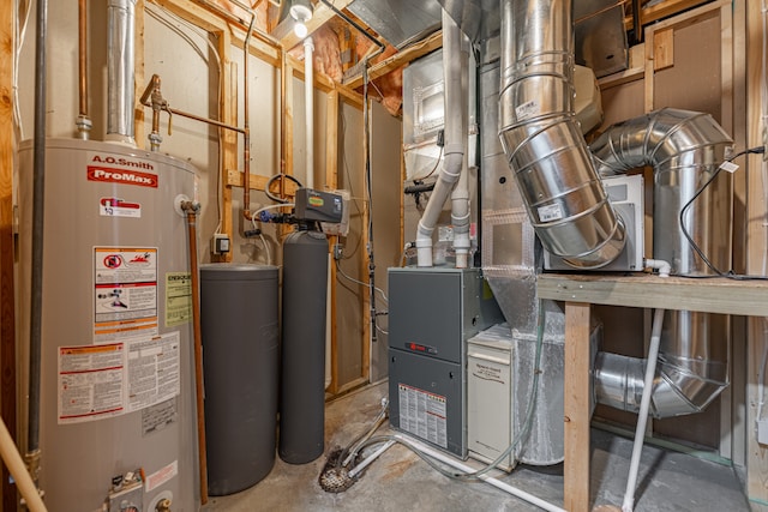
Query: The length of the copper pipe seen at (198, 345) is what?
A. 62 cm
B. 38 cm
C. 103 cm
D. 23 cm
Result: C. 103 cm
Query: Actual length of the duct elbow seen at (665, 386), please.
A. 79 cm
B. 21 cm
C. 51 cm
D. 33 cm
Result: C. 51 cm
